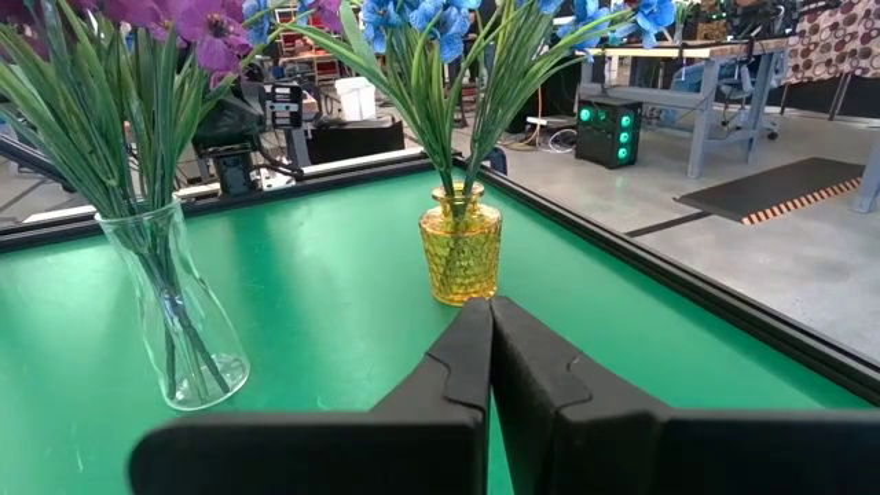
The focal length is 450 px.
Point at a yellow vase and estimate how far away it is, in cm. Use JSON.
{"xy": [461, 248], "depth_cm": 37.7}
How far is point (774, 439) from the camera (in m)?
0.034
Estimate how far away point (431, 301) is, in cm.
40.9
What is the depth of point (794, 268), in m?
1.883
